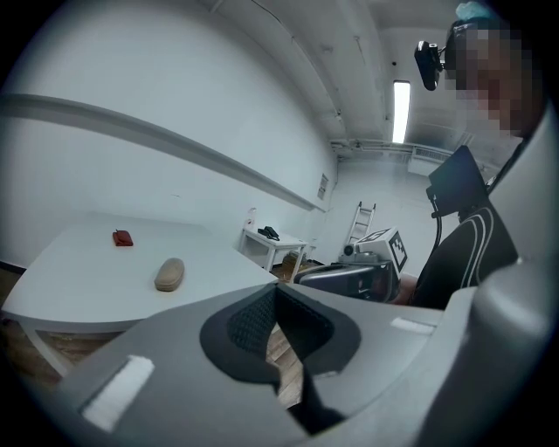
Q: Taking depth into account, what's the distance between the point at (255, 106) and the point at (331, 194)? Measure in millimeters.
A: 2714mm
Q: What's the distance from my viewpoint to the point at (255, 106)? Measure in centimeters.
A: 110.1cm
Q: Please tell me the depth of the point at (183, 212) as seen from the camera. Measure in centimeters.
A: 102.4cm
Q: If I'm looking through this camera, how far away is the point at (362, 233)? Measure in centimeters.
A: 274.1cm
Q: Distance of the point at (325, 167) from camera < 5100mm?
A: yes
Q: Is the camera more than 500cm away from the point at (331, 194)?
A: no
